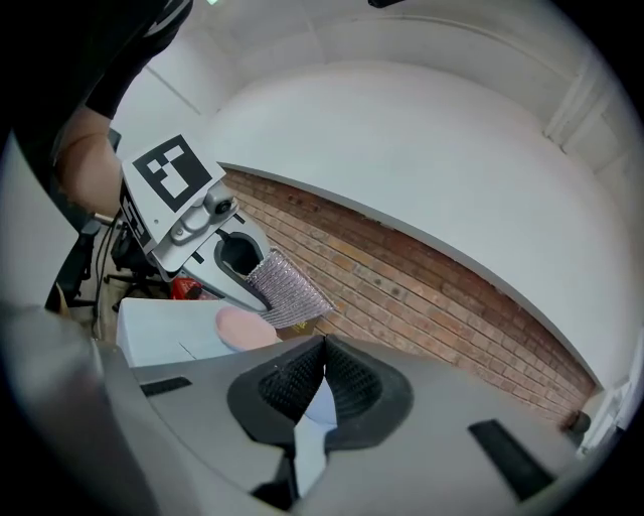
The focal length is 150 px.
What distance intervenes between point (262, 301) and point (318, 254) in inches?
22.85

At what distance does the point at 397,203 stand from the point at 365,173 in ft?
0.60

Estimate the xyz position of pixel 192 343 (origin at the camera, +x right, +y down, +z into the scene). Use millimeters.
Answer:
(-414, 264, 348)

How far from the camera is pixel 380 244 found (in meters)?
0.65

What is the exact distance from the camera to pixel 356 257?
2.201ft

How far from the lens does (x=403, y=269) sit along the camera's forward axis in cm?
60.2

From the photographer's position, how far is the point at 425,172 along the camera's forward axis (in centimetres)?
49.7

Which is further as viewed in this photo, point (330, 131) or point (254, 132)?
point (254, 132)

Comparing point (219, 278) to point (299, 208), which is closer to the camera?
point (219, 278)

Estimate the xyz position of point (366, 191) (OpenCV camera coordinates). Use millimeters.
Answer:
(161, -262, 565)

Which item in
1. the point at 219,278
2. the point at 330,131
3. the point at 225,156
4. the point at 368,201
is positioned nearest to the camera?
the point at 219,278

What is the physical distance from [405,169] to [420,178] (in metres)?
0.07

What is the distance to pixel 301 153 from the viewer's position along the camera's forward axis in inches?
27.36

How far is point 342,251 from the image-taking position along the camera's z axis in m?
0.69

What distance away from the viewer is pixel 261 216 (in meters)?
0.89

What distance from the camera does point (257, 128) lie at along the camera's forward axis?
862 millimetres

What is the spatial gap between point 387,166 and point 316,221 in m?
0.42

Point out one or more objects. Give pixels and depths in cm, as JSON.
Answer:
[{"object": "pink plate", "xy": [246, 326], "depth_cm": 55.3}, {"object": "scrubber", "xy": [289, 288], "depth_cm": 14.7}]
